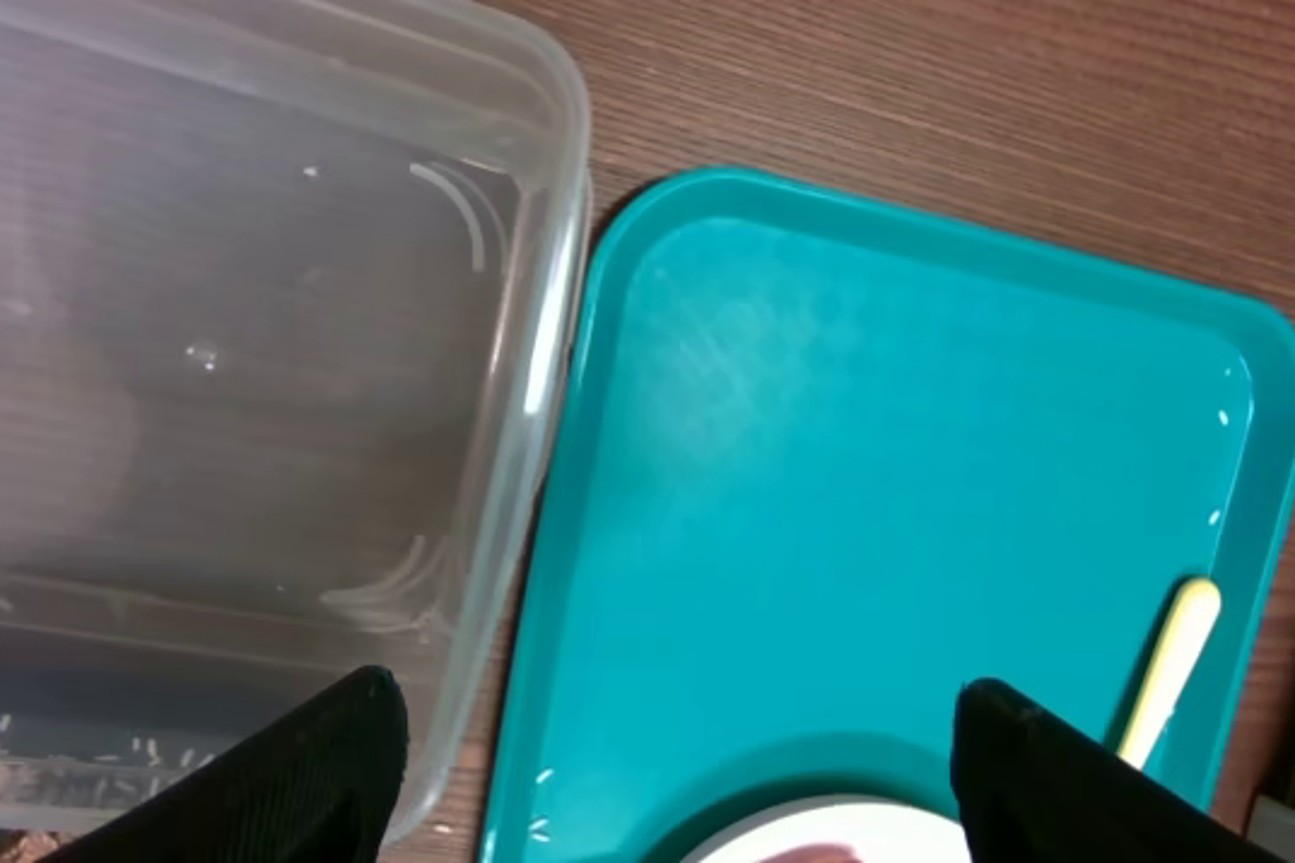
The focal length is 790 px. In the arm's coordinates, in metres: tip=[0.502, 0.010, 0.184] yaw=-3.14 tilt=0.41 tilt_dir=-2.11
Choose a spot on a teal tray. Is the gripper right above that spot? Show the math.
Teal tray: pixel (929, 430)
Going straight down, the gripper lands at: (566, 473)
Error right in the picture ≈ 0.138 m
Error up in the picture ≈ 0.013 m
Picture right, in the arm's axes = (cos(yaw), sin(yaw)) = (cos(-3.14), sin(-3.14)) = (-1.000, -0.002)
Picture up, in the arm's axes = (-sin(yaw), cos(yaw)) = (0.002, -1.000)
Move = error right * picture right + error up * picture up = 0.138 * (-1.000, -0.002) + 0.013 * (0.002, -1.000) = (-0.138, -0.013) m
New position = tip + move = (0.502, 0.010) + (-0.138, -0.013) = (0.364, -0.003) m
Distance to move = sqrt((-0.138)^2 + (-0.013)^2) = 0.139 m
Lined up (within 0.02 m)? 0.139 >= 0.02, so no
